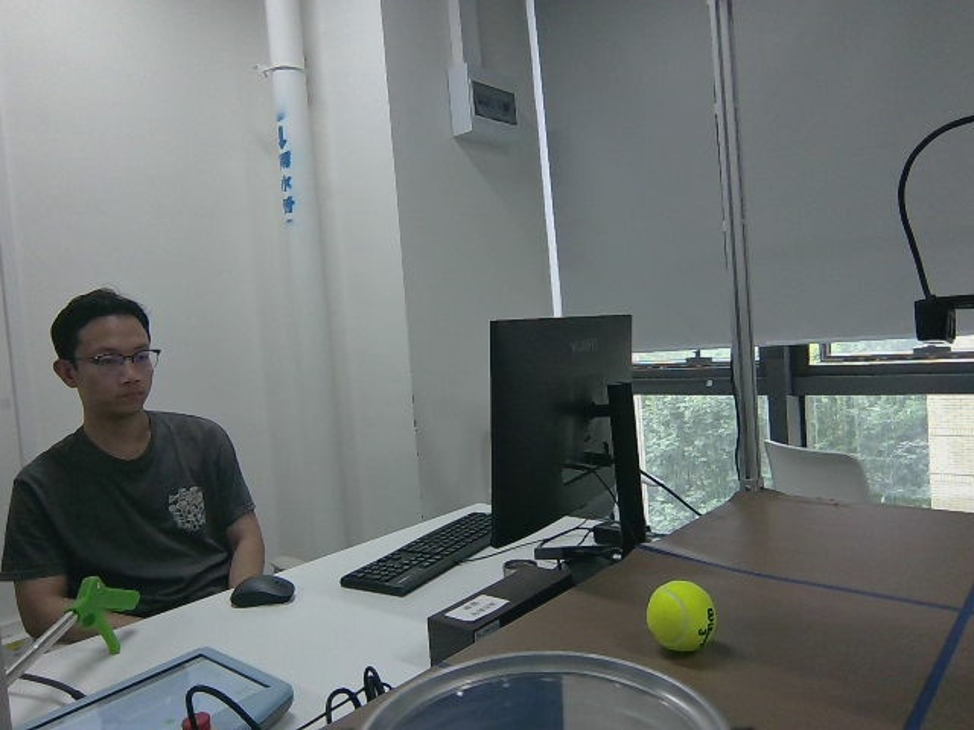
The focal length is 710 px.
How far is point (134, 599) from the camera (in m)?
1.10
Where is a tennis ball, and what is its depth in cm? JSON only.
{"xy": [681, 615], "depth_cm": 69.0}
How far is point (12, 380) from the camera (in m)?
2.02
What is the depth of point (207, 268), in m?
2.45
